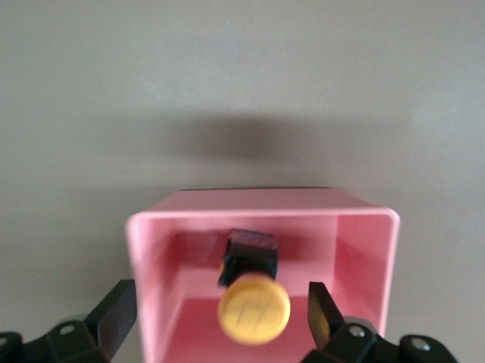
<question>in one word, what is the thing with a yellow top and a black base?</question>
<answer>button</answer>
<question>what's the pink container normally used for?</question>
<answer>holding or storing things</answer>
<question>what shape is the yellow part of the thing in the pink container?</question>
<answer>it's round.</answer>
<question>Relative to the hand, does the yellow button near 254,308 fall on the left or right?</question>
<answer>right</answer>
